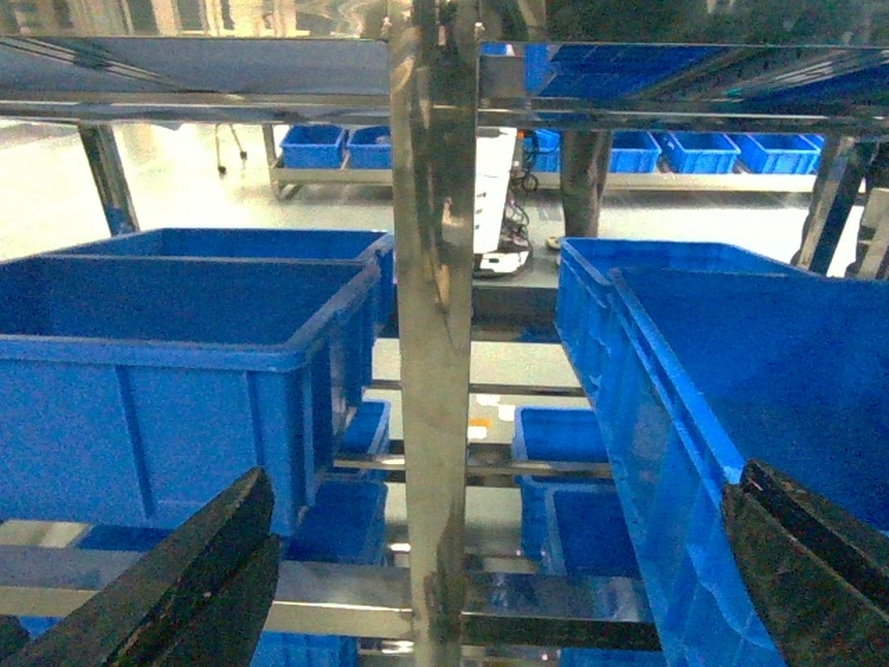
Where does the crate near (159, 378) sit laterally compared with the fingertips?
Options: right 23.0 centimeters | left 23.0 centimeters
left 23.0 centimeters
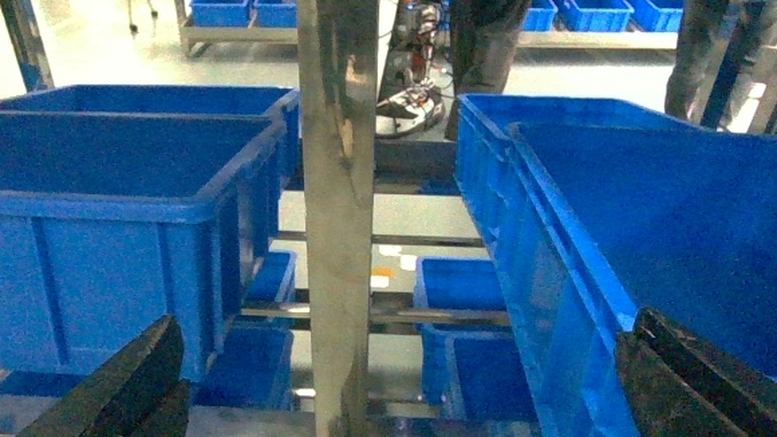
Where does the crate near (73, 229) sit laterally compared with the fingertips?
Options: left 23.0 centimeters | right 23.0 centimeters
left 23.0 centimeters
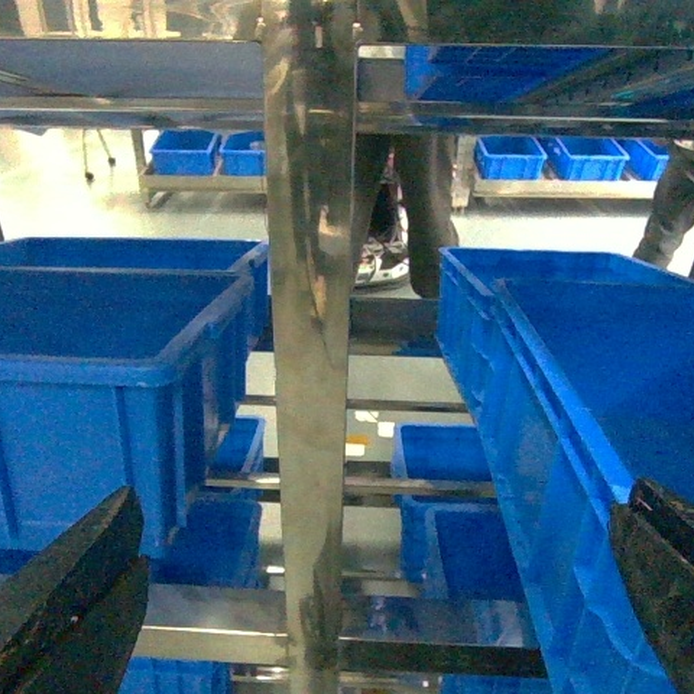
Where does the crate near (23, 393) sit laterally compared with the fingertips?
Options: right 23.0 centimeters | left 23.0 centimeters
left 23.0 centimeters
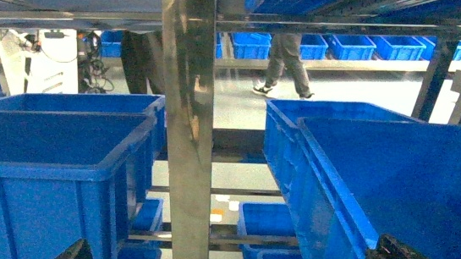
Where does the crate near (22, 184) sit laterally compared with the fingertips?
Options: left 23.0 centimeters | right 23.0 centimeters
left 23.0 centimeters
